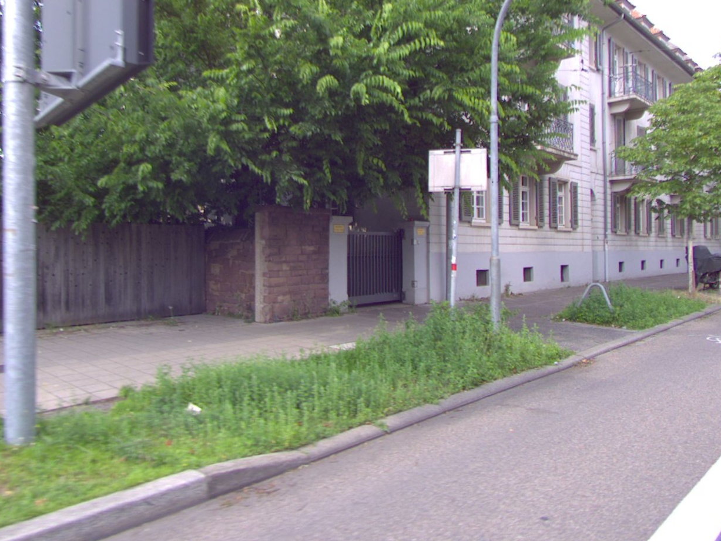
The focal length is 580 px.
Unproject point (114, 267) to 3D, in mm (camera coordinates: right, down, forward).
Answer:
(-4807, -40, 10860)

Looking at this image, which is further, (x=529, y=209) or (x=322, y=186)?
(x=529, y=209)

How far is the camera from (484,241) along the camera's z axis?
17479mm

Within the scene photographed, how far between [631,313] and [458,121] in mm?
5549

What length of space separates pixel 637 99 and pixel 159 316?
23359mm

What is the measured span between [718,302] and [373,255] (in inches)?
375

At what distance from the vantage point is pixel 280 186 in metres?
9.06

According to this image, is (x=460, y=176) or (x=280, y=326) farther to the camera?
(x=280, y=326)

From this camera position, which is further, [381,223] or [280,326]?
[381,223]

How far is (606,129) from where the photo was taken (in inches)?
1026

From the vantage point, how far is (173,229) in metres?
11.9

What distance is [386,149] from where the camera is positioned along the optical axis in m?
10.8

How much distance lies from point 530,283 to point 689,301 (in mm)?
4749

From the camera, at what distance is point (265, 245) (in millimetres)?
11056

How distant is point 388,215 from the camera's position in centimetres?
1608

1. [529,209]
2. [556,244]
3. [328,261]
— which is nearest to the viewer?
[328,261]

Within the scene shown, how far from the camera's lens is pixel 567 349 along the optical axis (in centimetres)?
929

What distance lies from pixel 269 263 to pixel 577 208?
15191 mm

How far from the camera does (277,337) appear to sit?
30.9 ft

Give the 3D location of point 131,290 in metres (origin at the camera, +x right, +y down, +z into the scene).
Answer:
(-4.58, 0.39, 11.19)

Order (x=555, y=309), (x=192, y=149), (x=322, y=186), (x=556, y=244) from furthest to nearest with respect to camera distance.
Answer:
(x=556, y=244) → (x=555, y=309) → (x=322, y=186) → (x=192, y=149)

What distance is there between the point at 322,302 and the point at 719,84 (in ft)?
59.8

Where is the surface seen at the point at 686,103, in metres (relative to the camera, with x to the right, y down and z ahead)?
(9.73, -4.89, 18.99)
